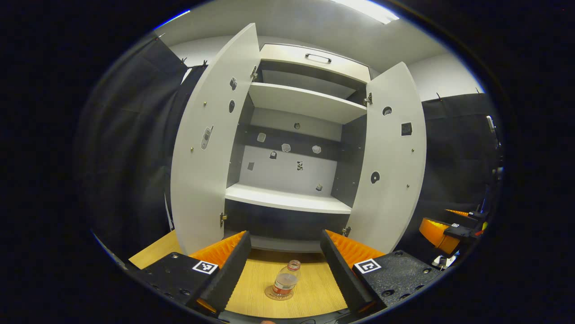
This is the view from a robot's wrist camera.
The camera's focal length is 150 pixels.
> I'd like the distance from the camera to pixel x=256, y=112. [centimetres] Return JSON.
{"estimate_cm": 70}
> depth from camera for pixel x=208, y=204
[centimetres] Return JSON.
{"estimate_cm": 30}
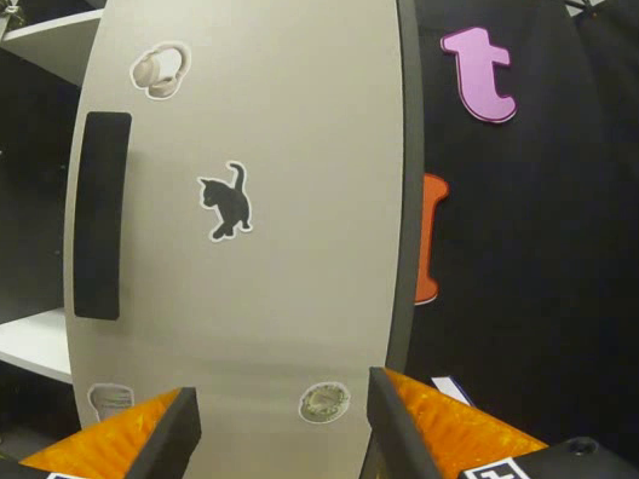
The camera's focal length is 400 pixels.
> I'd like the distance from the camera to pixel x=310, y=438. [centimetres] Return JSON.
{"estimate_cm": 32}
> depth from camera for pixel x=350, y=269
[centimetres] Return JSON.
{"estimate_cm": 32}
